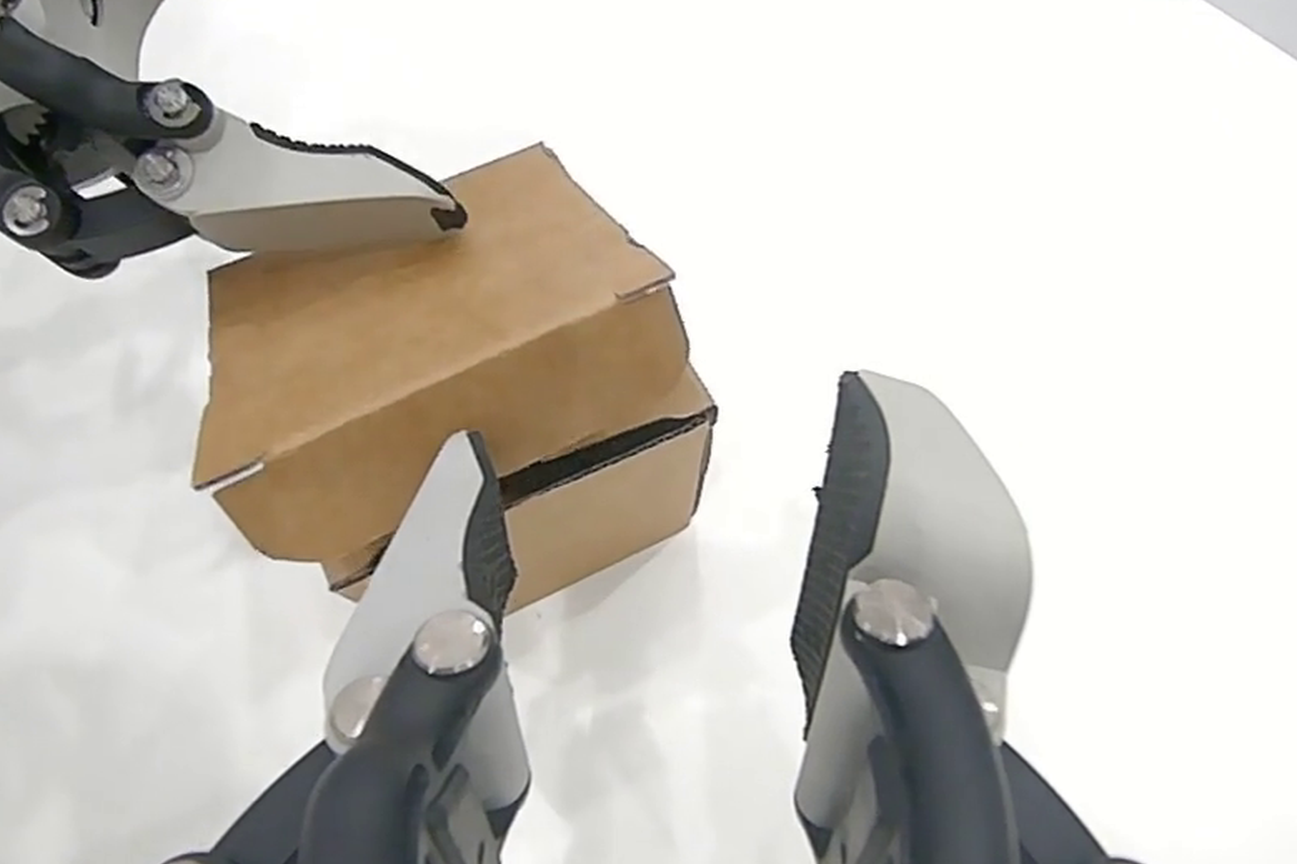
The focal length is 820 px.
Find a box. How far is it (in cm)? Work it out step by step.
Position in the image: (535, 330)
Opposite edges: (215, 497), (679, 317)
Span in pixels = √((679 − 215)² + (497 − 317)²) = 498 px
Actual span ≈ 8.4 cm
Depth = focal length × actual span ÷ span in pixels = 820 × 8.4 ÷ 498 = 13.8 cm
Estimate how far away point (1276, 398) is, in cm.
26.1
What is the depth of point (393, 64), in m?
0.302
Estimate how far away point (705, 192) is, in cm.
28.4
